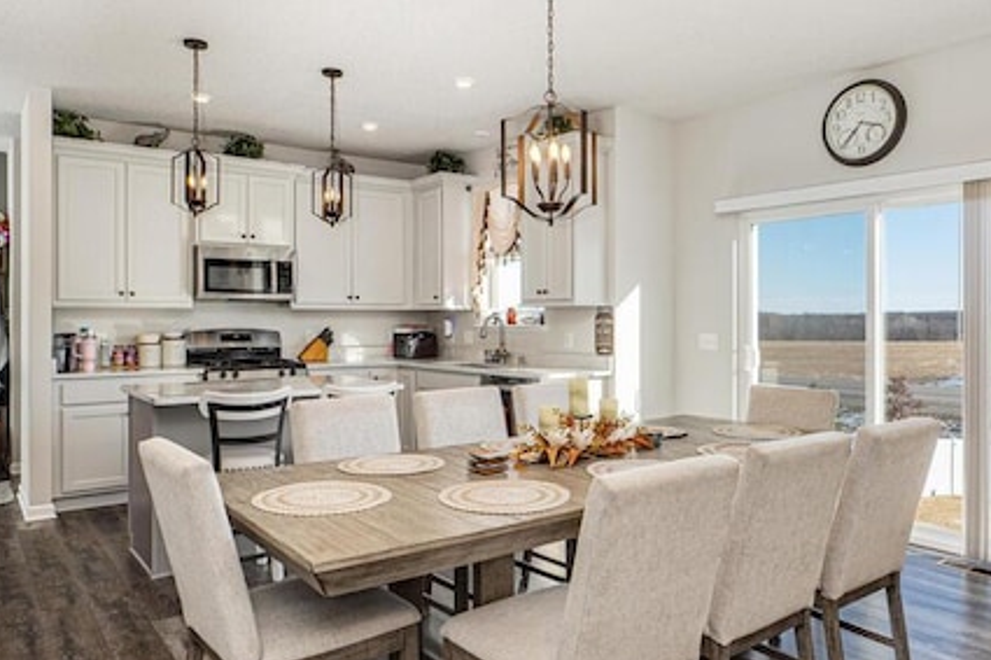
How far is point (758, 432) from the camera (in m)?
3.301
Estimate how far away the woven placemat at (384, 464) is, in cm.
270.3
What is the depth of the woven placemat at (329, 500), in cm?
223.8
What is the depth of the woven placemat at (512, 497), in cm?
224.8
